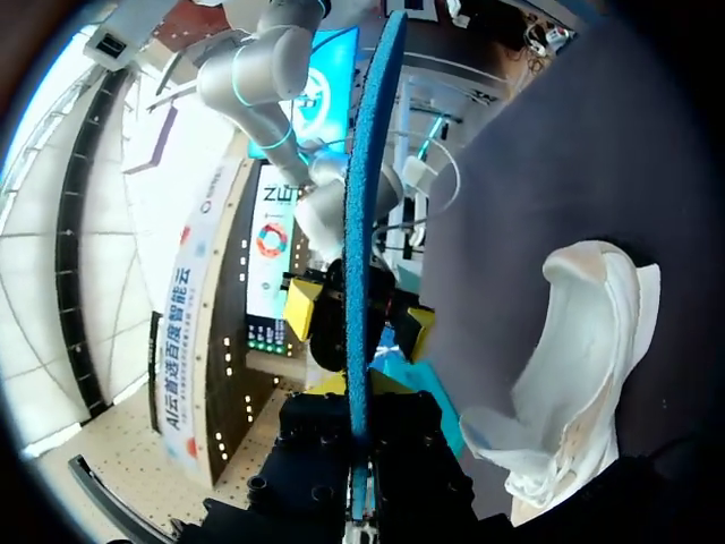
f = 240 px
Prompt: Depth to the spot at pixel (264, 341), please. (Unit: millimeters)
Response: 7233 millimeters

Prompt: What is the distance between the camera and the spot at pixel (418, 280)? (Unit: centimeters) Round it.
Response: 136 centimeters

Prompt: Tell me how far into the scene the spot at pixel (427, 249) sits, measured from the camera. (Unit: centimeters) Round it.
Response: 91 centimeters

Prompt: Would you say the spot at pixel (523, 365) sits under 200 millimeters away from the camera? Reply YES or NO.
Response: NO

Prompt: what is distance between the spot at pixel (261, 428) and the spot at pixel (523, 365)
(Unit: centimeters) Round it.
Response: 834 centimeters

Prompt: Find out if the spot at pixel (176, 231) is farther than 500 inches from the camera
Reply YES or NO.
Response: NO

